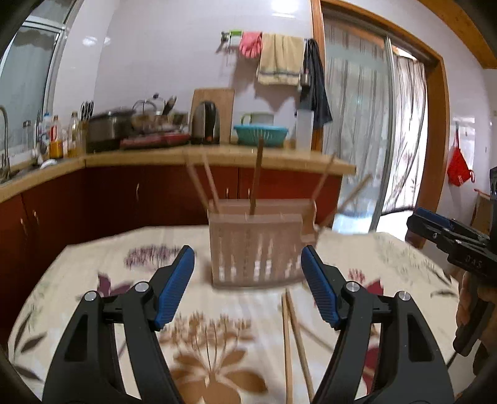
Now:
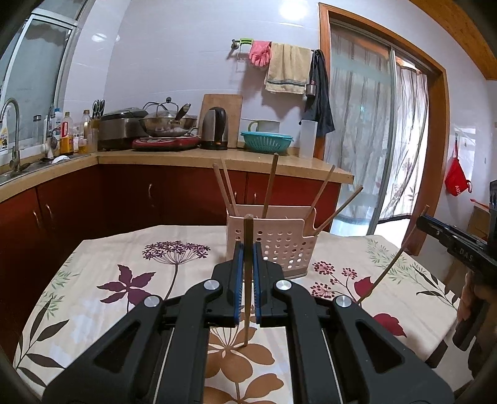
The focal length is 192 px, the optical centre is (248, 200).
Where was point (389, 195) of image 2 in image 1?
[390, 187]
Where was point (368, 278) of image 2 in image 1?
[378, 280]
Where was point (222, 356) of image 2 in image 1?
[205, 383]
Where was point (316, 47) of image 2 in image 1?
[309, 36]
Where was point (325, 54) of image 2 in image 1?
[319, 44]
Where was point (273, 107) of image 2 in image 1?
[266, 99]
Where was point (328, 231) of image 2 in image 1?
[330, 227]
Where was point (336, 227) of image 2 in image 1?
[337, 222]
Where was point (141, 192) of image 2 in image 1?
[129, 193]
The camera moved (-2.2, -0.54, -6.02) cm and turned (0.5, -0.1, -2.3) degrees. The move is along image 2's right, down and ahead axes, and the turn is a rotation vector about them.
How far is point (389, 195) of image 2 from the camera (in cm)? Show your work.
Same point in image 1: (390, 187)
Lens distortion: too large to triangulate
Depth by eye ≈ 154.2 cm
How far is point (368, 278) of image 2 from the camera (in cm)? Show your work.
Same point in image 1: (378, 280)
Lens distortion: too large to triangulate
Depth by eye ≈ 37.5 cm
